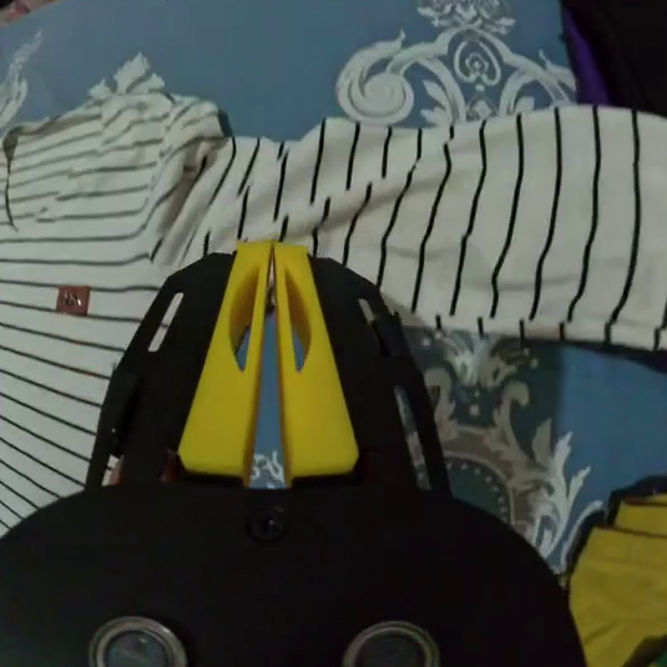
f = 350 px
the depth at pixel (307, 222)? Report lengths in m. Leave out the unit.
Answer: 0.273
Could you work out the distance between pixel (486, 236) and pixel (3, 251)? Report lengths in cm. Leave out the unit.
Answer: 58.9
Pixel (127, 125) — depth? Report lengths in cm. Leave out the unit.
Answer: 32.3
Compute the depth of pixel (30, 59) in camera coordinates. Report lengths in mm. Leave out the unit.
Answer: 411
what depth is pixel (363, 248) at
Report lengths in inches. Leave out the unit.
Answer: 10.9
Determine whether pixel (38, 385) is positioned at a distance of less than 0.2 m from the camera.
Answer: no
